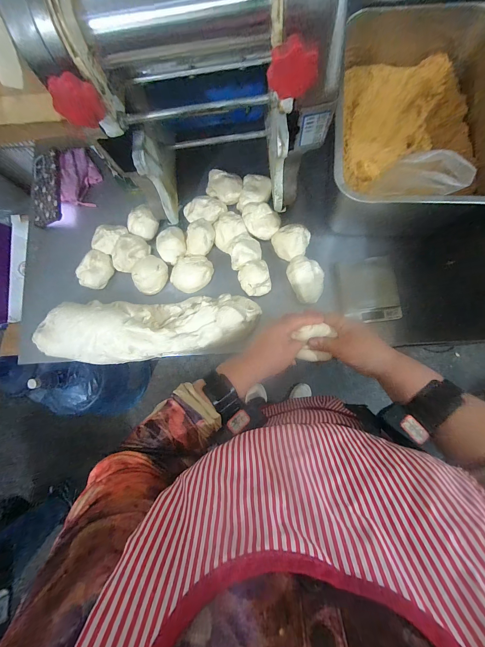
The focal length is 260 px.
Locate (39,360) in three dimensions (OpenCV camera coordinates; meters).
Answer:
(-0.454, 0.082, 0.574)

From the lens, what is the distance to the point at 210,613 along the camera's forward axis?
148mm

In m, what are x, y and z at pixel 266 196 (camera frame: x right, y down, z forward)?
(0.047, -0.255, 0.515)

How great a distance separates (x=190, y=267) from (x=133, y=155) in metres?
0.192

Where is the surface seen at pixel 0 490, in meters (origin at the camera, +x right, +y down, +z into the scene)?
(-1.238, 0.857, 1.317)

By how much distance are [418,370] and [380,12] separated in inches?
22.60

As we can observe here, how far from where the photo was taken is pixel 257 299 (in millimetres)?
527

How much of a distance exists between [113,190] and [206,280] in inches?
13.93

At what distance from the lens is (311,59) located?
0.221 metres

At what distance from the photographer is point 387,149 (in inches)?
17.31

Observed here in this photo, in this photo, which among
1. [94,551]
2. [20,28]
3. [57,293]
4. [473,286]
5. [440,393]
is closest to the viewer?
[94,551]

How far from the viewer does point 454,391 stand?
30.3cm

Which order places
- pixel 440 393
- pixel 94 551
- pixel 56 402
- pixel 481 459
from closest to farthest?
pixel 94 551 → pixel 481 459 → pixel 440 393 → pixel 56 402

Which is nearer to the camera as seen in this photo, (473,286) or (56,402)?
(473,286)

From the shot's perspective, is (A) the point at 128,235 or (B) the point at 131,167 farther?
(A) the point at 128,235

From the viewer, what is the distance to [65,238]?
1.918ft

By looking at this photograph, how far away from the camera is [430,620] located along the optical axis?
5.45 inches

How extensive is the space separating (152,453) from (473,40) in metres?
0.791

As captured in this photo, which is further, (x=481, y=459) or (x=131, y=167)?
(x=131, y=167)

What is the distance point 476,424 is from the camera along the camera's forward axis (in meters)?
0.280

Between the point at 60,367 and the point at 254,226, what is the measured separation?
842 mm

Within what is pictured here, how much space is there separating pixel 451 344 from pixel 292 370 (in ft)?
2.650

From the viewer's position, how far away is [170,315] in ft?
1.631
